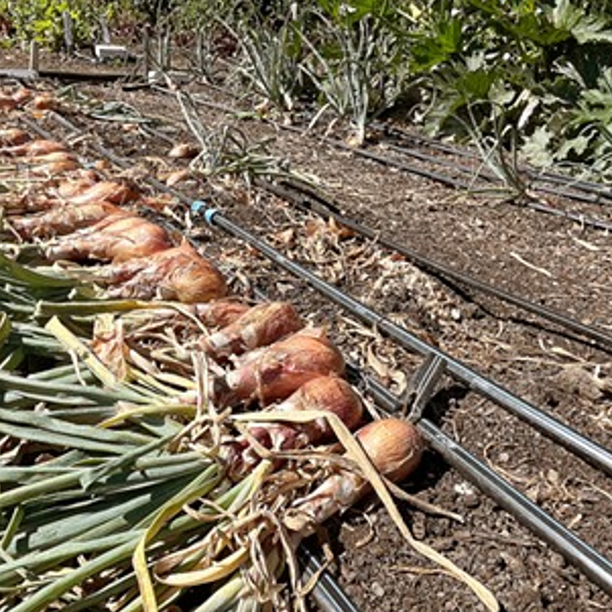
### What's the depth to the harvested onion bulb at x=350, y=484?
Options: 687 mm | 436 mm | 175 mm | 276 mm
687 mm

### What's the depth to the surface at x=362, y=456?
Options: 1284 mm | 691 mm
691 mm

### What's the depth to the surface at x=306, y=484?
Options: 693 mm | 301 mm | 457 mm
693 mm

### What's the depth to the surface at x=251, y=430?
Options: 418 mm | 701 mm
701 mm

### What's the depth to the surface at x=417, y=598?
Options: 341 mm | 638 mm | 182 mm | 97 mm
638 mm

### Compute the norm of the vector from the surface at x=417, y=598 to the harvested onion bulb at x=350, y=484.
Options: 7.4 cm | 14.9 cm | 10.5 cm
10.5 cm

